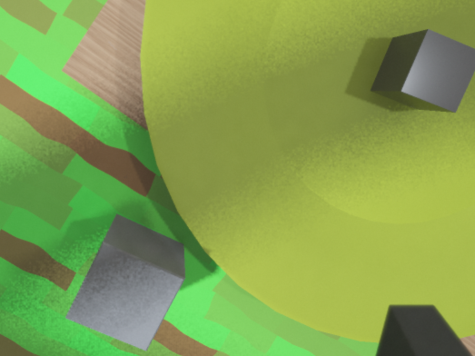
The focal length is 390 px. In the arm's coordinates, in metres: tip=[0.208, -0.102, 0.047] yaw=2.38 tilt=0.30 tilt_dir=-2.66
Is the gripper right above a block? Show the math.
Block: at (130, 283)
Going straight down, the gripper lands at: (174, 200)
Offset right in the picture ≈ -0.019 m
Offset up in the picture ≈ -0.025 m
Picture right, in the arm's axes = (cos(yaw), sin(yaw)) = (cos(2.38), sin(2.38)) = (-0.724, 0.690)
Picture up, in the arm's axes = (-sin(yaw), cos(yaw)) = (-0.690, -0.724)
Move = offset right × picture right + offset up × picture up = -0.019 × (-0.724, 0.690) + (-0.025) × (-0.690, -0.724) = (0.031, 0.005) m
Goal = tip + move = (0.208, -0.102) + (0.031, 0.005) = (0.239, -0.097) m
Length of the move = √(0.031² + 0.005²) = 0.031 m
Lined up (within 0.02 m)? 0.031 ≥ 0.02, so no
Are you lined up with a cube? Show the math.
Cube: at (426, 71)
Going straight down, the gripper lands at: (174, 200)
Offset right in the picture ≈ 0.108 m
Offset up in the picture ≈ 0.061 m
Picture right, in the arm's axes = (cos(yaw), sin(yaw)) = (cos(2.38), sin(2.38)) = (-0.724, 0.690)
Picture up, in the arm's axes = (-sin(yaw), cos(yaw)) = (-0.690, -0.724)
Move = offset right × picture right + offset up × picture up = 0.108 × (-0.724, 0.690) + 0.061 × (-0.690, -0.724) = (-0.120, 0.030) m
Goal = tip + move = (0.208, -0.102) + (-0.120, 0.030) = (0.088, -0.072) m
Length of the move = √((-0.120)² + 0.030²) = 0.124 m
Lined up (within 0.02 m)? 0.124 ≥ 0.02, so no
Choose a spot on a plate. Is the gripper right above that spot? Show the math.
Plate: at (312, 132)
Going straight down, the gripper lands at: (174, 200)
Offset right in the picture ≈ 0.070 m
Offset up in the picture ≈ 0.034 m
Picture right, in the arm's axes = (cos(yaw), sin(yaw)) = (cos(2.38), sin(2.38)) = (-0.724, 0.690)
Picture up, in the arm's axes = (-sin(yaw), cos(yaw)) = (-0.690, -0.724)
Move = offset right × picture right + offset up × picture up = 0.070 × (-0.724, 0.690) + 0.034 × (-0.690, -0.724) = (-0.074, 0.024) m
Goal = tip + move = (0.208, -0.102) + (-0.074, 0.024) = (0.134, -0.078) m
Length of the move = √((-0.074)² + 0.024²) = 0.078 m
Lined up (within 0.02 m)? 0.078 ≥ 0.02, so no
